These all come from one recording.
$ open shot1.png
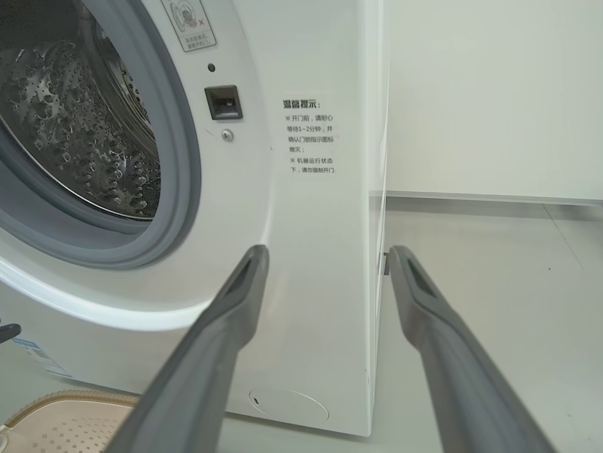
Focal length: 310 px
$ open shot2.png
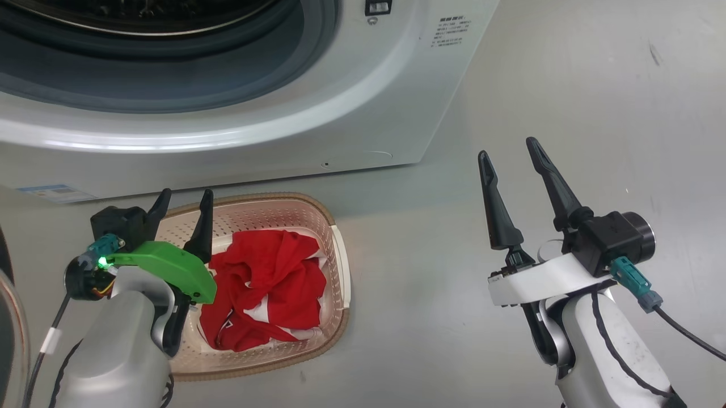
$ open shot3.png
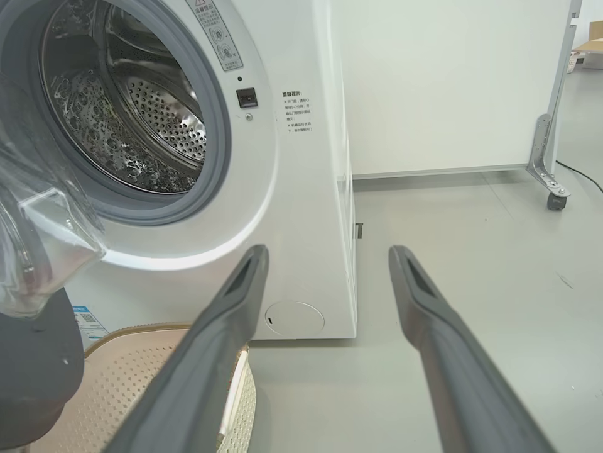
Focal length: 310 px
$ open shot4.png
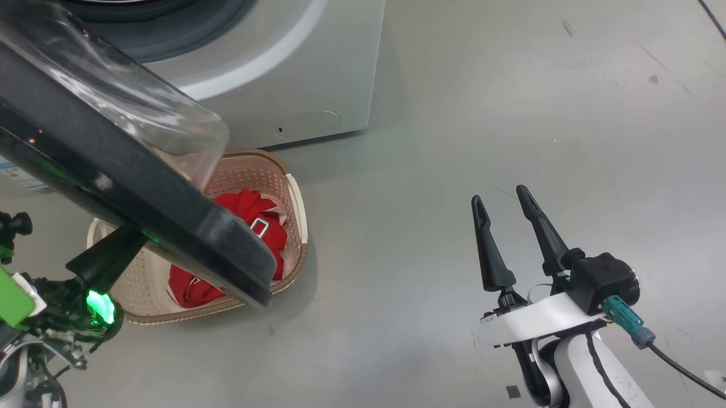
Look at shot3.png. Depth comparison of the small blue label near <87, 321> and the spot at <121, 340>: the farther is the small blue label near <87, 321>.
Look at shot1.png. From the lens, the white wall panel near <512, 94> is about 60.7 cm away.
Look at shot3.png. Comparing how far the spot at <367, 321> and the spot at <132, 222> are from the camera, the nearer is the spot at <132, 222>.
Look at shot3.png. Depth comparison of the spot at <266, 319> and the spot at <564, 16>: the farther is the spot at <564, 16>.
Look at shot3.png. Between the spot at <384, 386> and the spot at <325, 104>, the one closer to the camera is the spot at <325, 104>.
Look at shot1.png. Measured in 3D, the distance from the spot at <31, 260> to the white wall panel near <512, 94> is 84.8 cm.
